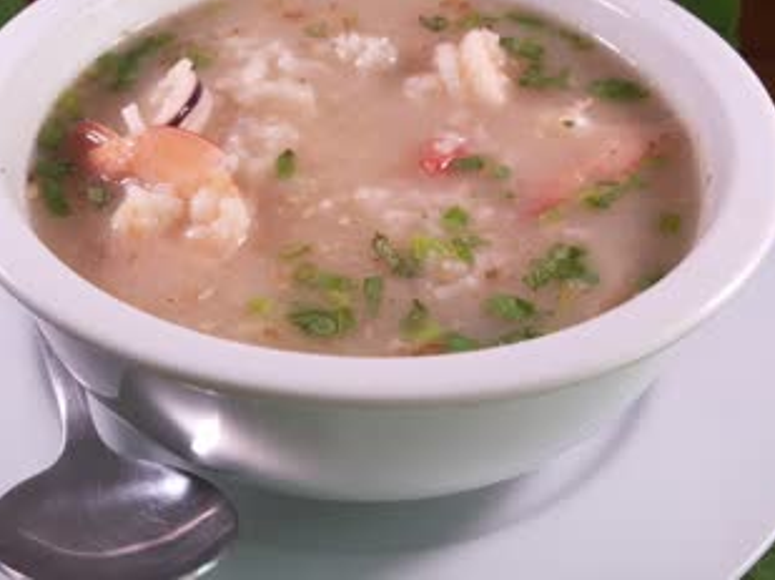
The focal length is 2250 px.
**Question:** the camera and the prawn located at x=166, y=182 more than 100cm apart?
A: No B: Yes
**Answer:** A: No

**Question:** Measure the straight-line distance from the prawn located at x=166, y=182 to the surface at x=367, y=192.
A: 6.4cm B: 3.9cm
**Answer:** B: 3.9cm

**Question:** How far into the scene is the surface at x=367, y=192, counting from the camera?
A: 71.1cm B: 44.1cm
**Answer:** B: 44.1cm

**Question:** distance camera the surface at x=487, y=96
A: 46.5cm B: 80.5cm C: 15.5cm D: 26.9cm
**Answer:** A: 46.5cm

